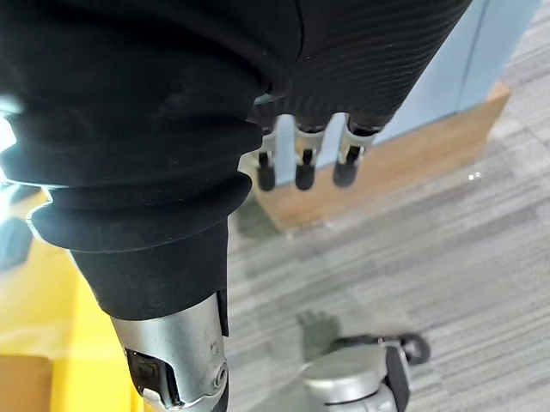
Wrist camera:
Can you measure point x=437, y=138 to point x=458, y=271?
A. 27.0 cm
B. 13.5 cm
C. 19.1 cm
A
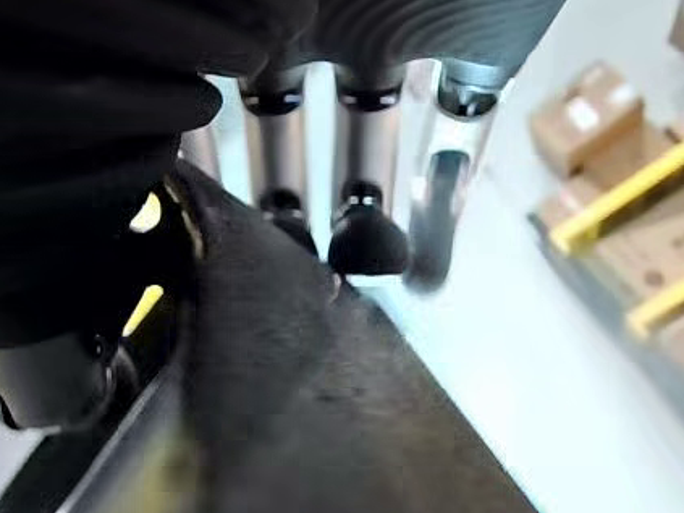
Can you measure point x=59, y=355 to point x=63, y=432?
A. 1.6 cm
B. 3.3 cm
A
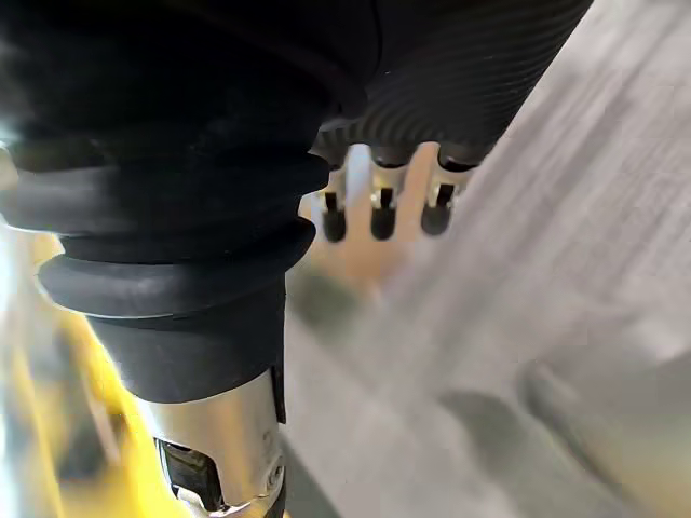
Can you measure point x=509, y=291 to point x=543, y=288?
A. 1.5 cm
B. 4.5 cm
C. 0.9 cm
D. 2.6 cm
B
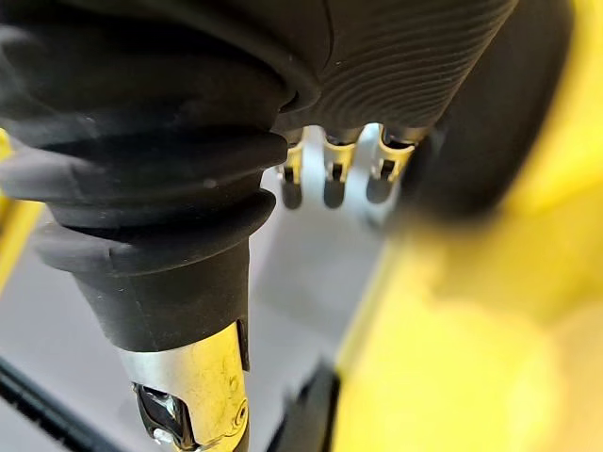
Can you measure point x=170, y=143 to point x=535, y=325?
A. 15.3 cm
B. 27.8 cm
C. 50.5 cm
A
